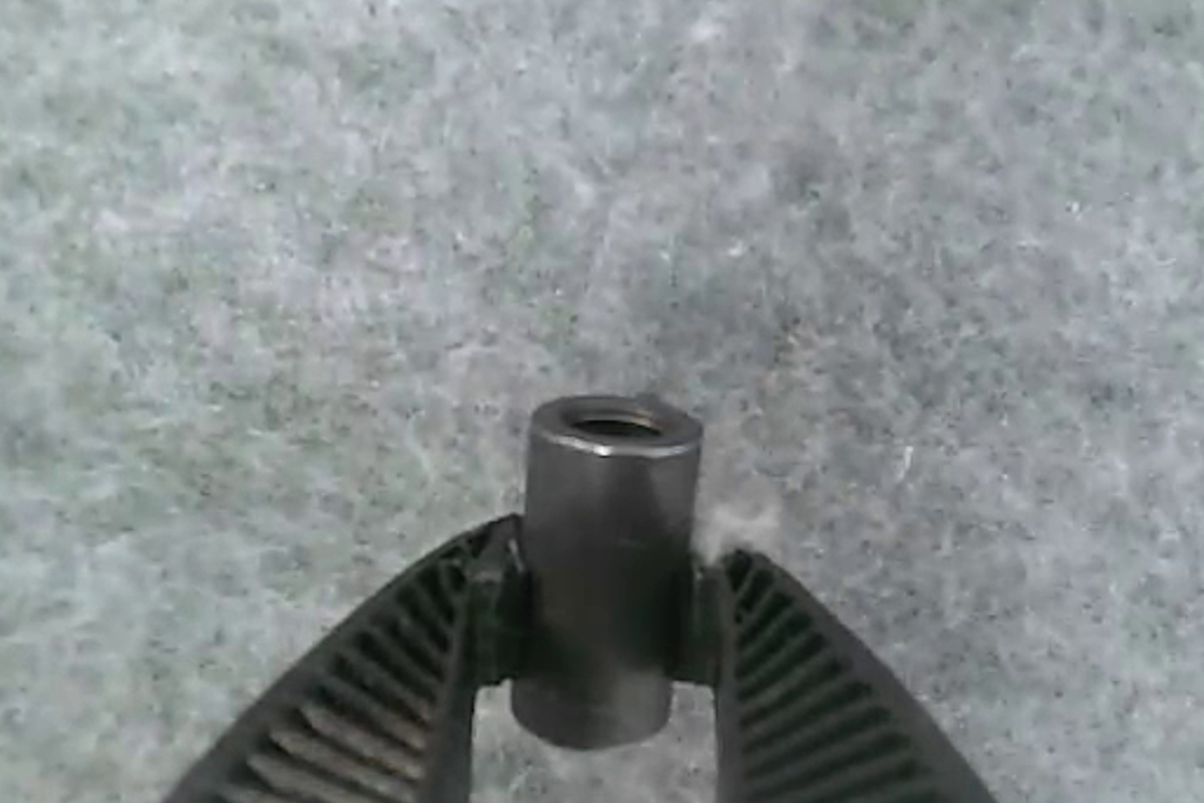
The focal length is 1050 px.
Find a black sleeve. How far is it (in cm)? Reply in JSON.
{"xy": [609, 498], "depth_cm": 11.5}
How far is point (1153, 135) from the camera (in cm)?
15.5
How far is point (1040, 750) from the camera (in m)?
0.15
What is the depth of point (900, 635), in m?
0.15
